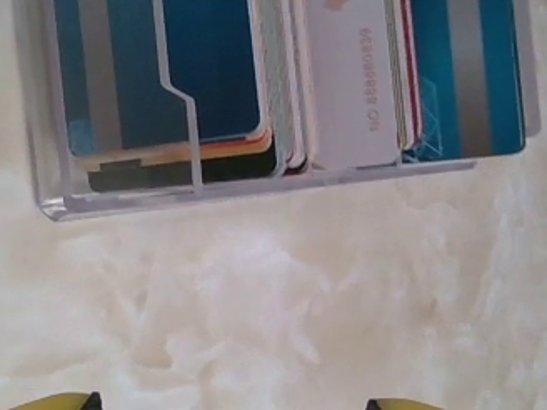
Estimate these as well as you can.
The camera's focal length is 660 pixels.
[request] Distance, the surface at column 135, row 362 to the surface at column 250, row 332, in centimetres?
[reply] Approx. 4.7 centimetres
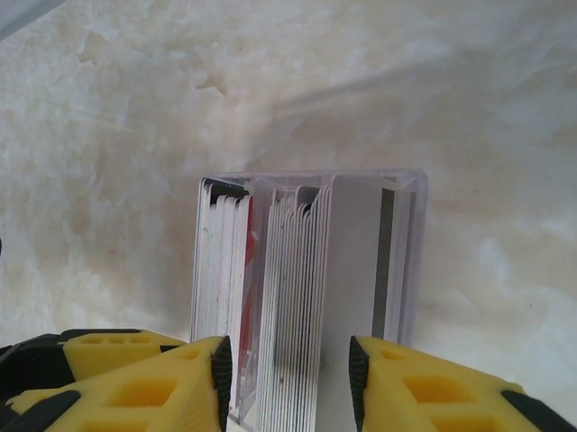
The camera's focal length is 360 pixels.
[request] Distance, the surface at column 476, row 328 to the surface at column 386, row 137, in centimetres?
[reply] Approx. 9.1 centimetres
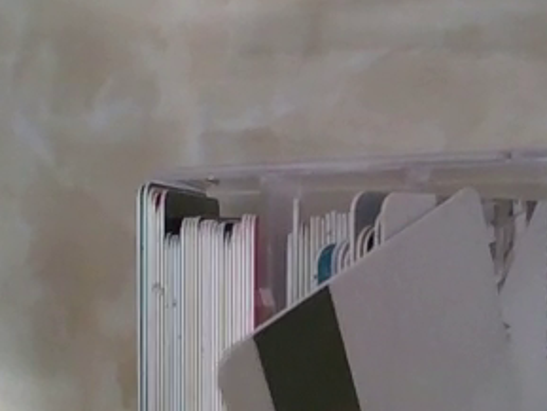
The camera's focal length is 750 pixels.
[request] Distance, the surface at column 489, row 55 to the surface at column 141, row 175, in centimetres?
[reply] Approx. 10.4 centimetres
